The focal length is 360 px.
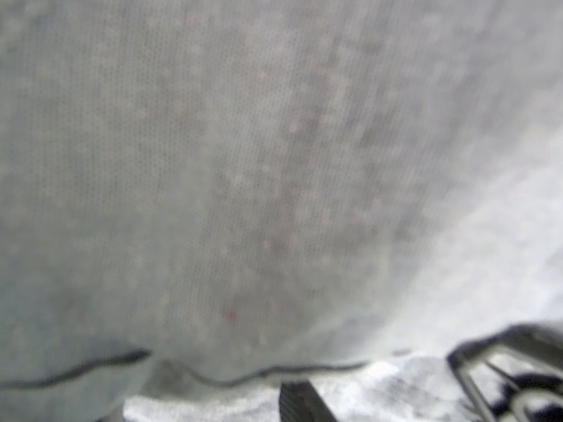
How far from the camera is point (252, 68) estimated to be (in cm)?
6.1

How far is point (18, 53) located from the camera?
4.5 centimetres

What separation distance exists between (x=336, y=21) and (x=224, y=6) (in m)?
0.019

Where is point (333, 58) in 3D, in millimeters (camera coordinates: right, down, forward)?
(8, -25, 64)

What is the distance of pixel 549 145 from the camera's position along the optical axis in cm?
8.3

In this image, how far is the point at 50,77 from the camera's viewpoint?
48mm

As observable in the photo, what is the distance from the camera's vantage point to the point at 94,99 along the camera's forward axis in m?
0.052

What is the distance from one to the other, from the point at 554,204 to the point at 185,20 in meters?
0.085

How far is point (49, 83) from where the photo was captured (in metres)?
0.048

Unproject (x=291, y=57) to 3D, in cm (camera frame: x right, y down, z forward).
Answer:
(0.1, -2.5, 6.2)

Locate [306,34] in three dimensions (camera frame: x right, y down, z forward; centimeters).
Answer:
(0.4, -2.8, 6.1)

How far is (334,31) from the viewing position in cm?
6.2

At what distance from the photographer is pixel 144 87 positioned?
55mm

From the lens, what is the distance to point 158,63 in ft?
0.178
